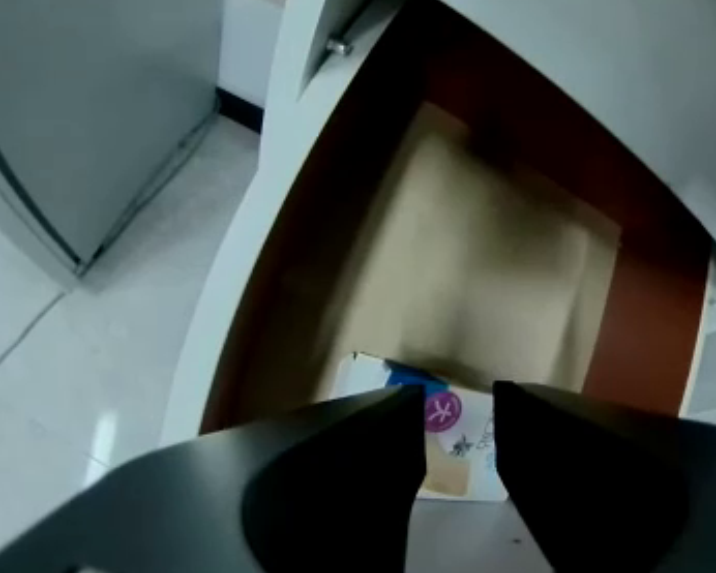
Which has the lower depth value, point (x=191, y=92) or point (x=305, y=166)?
=> point (x=305, y=166)
Camera distance of point (x=423, y=156)?
=> approx. 20.9 cm
Where in the image do you see the open drawer, and how far from the camera (in cm)?
=> (x=472, y=234), 21.7 cm
